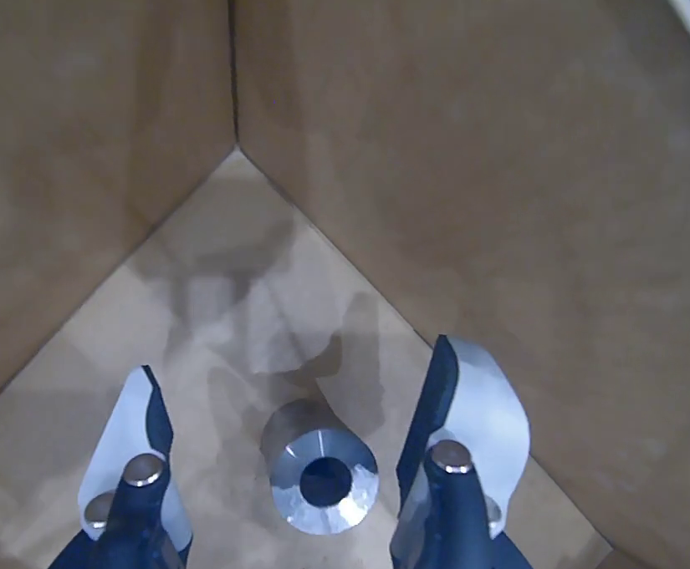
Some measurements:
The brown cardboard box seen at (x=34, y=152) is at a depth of 8.0 cm.
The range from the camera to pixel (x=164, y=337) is 16.9 cm.
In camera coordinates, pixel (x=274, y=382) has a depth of 17.8 cm.
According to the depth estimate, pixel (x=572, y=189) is 7.4 cm from the camera.
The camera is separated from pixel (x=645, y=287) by 7.7 cm.
